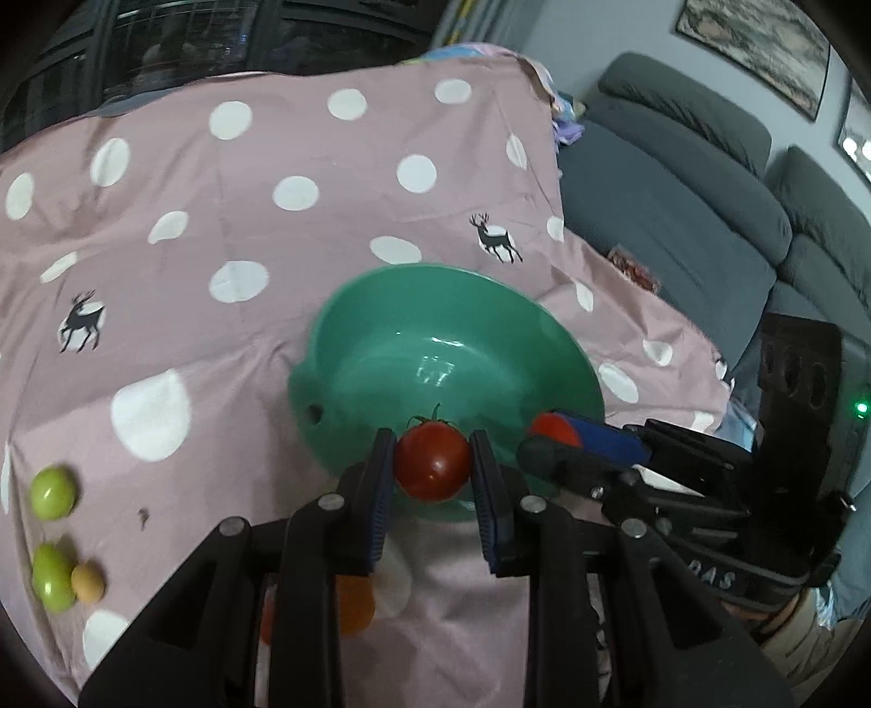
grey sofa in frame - Yes
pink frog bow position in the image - Not in view
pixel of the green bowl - (381,338)
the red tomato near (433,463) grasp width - 0.029 m
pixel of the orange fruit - (354,605)
